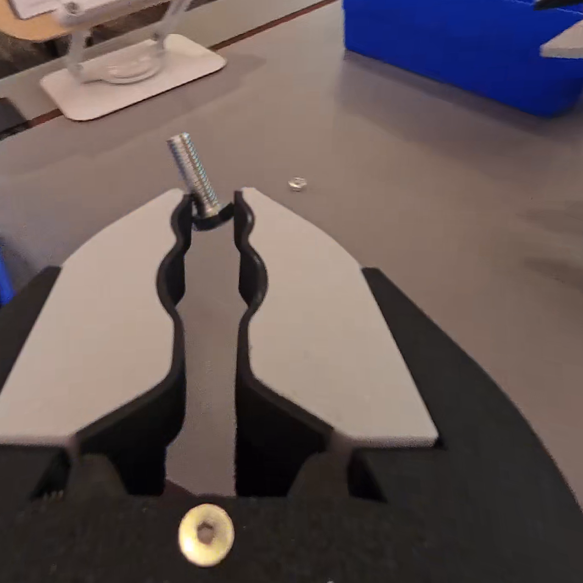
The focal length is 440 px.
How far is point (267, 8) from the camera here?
2.227 feet

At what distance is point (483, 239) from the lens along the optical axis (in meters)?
0.365

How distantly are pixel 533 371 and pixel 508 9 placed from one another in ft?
1.079

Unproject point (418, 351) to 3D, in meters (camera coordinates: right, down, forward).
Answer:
(0.021, 0.009, 0.083)

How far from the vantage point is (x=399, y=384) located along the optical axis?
0.254ft

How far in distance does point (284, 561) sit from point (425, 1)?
0.544m

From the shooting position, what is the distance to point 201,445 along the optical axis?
262mm

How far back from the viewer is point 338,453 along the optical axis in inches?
2.68

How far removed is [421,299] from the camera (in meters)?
0.329

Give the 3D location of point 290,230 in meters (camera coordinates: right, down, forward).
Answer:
(-0.001, -0.015, 0.107)

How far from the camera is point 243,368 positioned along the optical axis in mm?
75

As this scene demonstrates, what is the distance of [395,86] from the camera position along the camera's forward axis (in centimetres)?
51.2

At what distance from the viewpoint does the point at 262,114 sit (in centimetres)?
47.8

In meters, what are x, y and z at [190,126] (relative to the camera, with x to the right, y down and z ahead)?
(-0.115, -0.187, 0.465)
